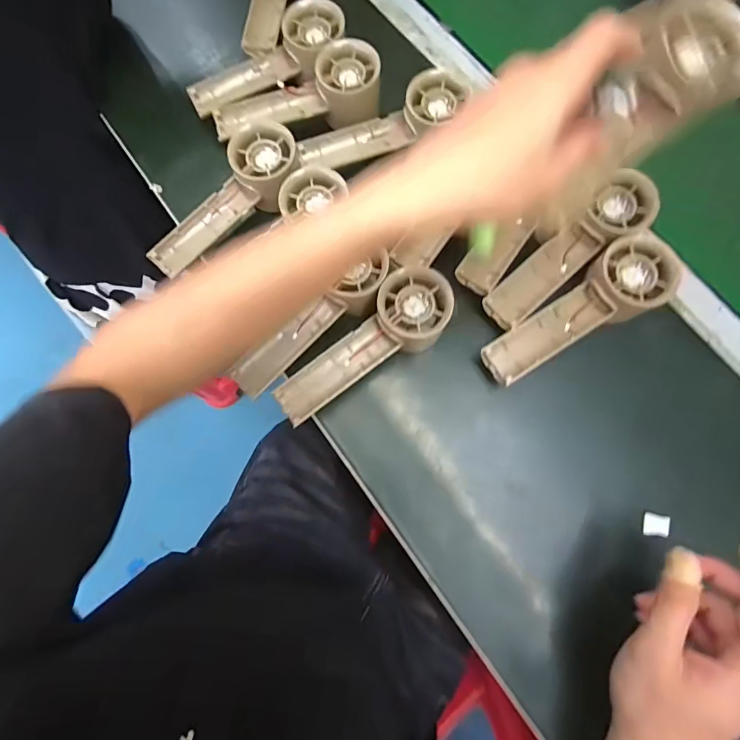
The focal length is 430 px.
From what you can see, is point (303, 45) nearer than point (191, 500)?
Yes

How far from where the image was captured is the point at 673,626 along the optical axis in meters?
0.26

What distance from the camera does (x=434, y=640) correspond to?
1.611 ft

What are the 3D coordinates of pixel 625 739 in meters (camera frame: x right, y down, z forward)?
(0.151, 0.218, 0.269)

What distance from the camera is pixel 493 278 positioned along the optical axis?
1.163 feet

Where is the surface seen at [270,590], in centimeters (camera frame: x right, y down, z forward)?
(-9.7, 21.3, 43.4)

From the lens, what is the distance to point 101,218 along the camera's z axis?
499mm

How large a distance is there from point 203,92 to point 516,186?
0.35 meters

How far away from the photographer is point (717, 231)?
0.52 m

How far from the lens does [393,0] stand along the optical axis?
0.44 m

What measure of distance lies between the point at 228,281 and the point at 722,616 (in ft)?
1.21

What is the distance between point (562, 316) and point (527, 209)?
0.15 m

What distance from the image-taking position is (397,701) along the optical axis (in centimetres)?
46.9

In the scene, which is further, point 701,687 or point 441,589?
point 441,589

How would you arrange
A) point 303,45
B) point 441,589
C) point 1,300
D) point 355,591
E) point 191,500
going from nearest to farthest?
point 441,589 → point 303,45 → point 355,591 → point 191,500 → point 1,300

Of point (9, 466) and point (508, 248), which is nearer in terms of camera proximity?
point (9, 466)

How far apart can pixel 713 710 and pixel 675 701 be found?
0.02 m

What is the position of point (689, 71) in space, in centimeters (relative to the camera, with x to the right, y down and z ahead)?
(18.2, -17.1, 23.7)

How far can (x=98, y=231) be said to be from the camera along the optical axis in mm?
505

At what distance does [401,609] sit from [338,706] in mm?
116

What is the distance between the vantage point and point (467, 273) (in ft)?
1.17

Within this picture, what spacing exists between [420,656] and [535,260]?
43.0 cm

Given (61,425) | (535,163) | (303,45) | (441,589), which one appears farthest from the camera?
(303,45)
